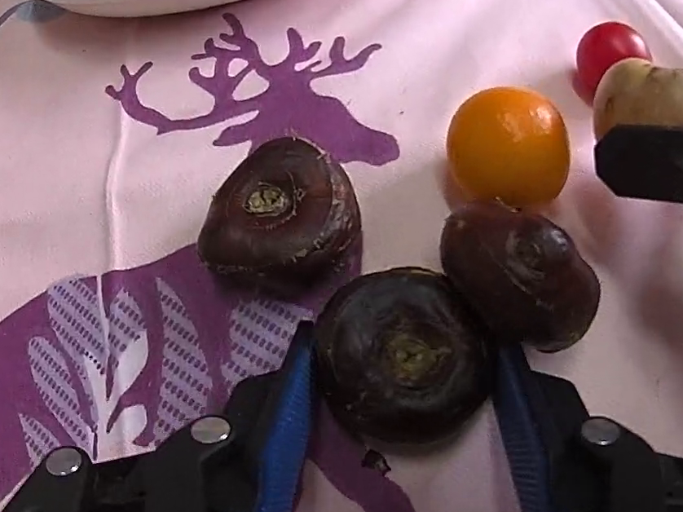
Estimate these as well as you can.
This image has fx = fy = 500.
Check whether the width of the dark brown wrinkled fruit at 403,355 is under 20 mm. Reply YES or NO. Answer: NO.
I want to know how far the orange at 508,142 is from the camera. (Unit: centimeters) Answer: Roughly 12.9 cm.
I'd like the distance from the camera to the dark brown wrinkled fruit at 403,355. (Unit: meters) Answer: Roughly 0.105 m.
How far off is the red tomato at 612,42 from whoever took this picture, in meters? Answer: Roughly 0.161 m.
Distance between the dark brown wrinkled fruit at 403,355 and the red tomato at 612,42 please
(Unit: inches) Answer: Roughly 5.2 in.
